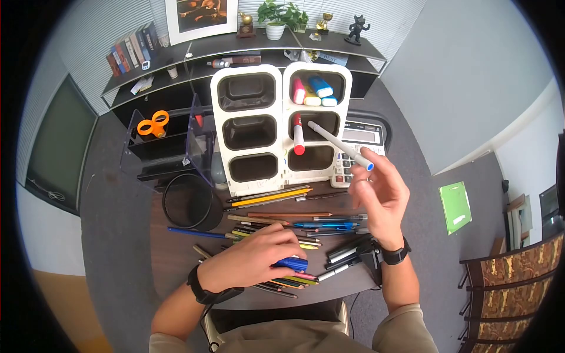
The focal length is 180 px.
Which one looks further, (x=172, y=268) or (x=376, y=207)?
(x=172, y=268)

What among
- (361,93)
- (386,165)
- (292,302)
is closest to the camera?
(386,165)

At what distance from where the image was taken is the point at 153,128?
21.4 centimetres

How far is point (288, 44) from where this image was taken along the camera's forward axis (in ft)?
3.140

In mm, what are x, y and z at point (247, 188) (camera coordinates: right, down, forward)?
(-89, 27, 333)

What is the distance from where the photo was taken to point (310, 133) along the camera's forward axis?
12.50 inches

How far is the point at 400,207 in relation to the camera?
22.6 cm

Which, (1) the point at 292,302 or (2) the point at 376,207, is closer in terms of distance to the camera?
(2) the point at 376,207

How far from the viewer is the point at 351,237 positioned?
355mm

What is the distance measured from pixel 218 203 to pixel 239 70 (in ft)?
0.811

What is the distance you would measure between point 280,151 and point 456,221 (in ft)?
6.614

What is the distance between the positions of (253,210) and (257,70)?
0.821 feet

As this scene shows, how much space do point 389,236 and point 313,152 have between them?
0.761 feet

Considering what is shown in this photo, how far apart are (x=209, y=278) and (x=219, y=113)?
24.3 centimetres

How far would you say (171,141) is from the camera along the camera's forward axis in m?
0.352

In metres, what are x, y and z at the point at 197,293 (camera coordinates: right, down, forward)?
(-0.145, 0.178, 0.199)

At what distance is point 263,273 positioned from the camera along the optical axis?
24.7cm

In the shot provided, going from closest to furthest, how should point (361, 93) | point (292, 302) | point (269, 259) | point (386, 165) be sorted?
1. point (386, 165)
2. point (269, 259)
3. point (292, 302)
4. point (361, 93)

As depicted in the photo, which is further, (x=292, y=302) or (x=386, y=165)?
(x=292, y=302)

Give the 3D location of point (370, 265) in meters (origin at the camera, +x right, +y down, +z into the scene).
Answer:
(0.143, 0.172, 0.291)

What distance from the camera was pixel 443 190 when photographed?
1344mm

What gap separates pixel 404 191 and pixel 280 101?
225mm

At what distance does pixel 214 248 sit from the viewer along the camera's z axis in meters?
0.303
